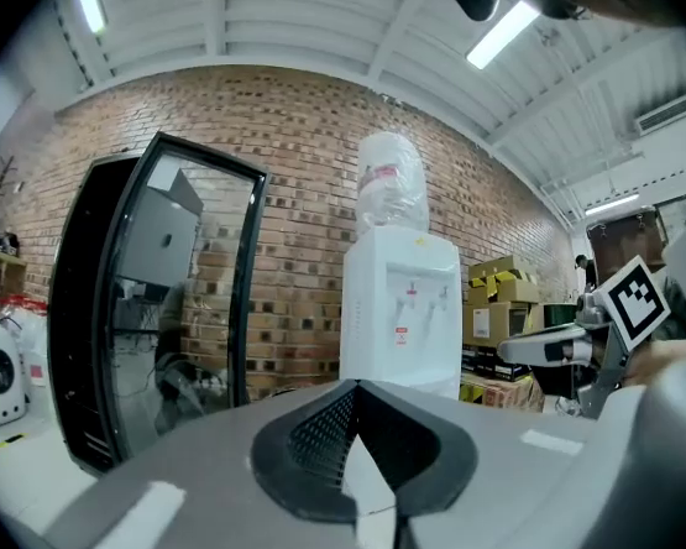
<question>Report the point-to-point distance between the spot at (313,166) and the spot at (304,259). [centimetres] Answer in a sentence.</question>
<answer>The real-world distance between the spot at (313,166) and the spot at (304,259) is approximately 52.2 cm.</answer>
<question>How far does the camera sit from the spot at (336,407)? [centimetres] Tell me briefly.</question>
<answer>The depth of the spot at (336,407) is 7.7 cm.</answer>
<question>How far does the camera sit from the spot at (230,354)? [centimetres] Answer in a sentence.</question>
<answer>The spot at (230,354) lies at roughly 41.5 cm from the camera.</answer>
<question>What's the distance to the spot at (304,259) from the camera position? [centimetres] Answer in a sentence.</question>
<answer>The photo places the spot at (304,259) at a depth of 81.7 cm.</answer>
